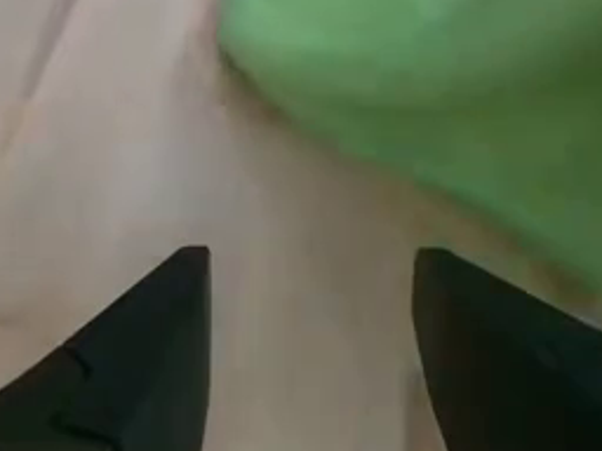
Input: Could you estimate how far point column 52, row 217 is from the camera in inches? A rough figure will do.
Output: 9
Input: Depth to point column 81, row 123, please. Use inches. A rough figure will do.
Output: 10
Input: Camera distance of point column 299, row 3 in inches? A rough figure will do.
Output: 11
